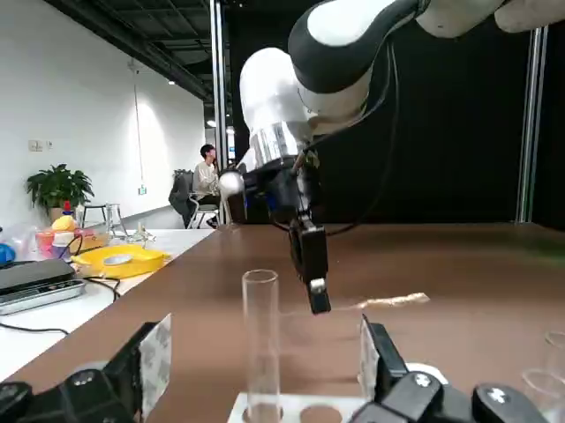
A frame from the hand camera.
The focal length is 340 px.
Distance from the claw tips to the white rack at pixel (300, 408) is estimated at 3 in.
